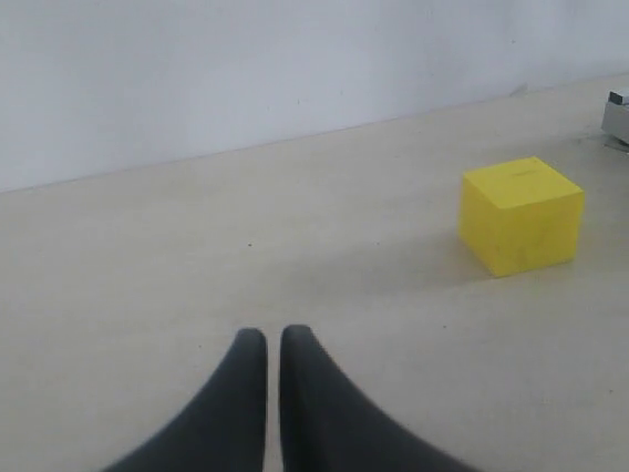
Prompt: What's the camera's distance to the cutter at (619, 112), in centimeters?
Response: Looks like 52.9 cm.

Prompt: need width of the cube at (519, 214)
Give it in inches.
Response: Close to 3.6 in.

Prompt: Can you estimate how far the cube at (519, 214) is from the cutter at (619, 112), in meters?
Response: It comes to 0.257 m.

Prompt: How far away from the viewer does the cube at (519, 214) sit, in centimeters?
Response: Roughly 36.6 cm from the viewpoint.

